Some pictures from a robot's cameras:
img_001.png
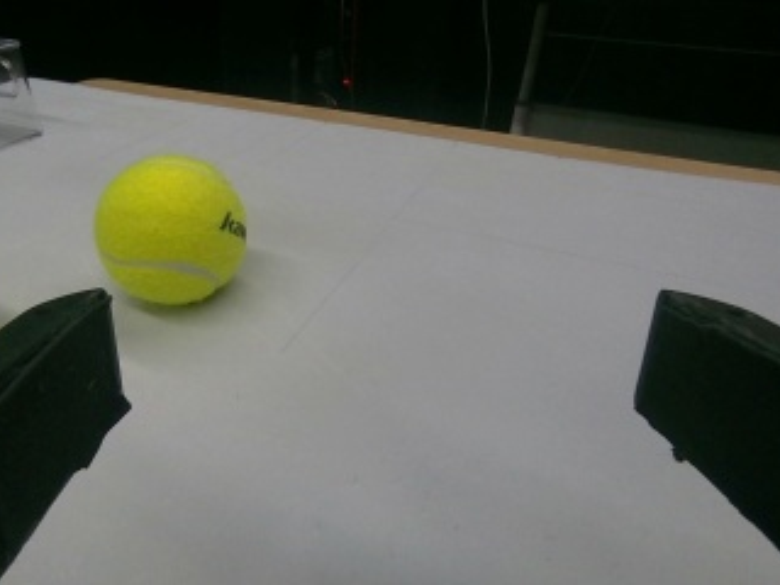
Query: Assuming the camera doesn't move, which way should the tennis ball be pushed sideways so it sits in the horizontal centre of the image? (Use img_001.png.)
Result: right
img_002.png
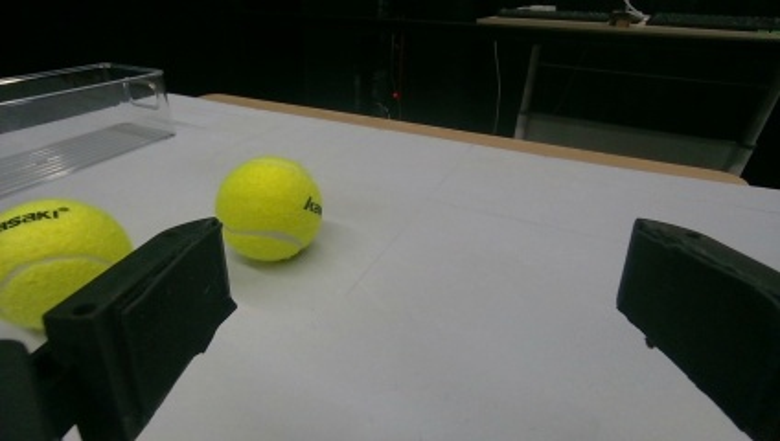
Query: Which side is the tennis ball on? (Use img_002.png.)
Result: left
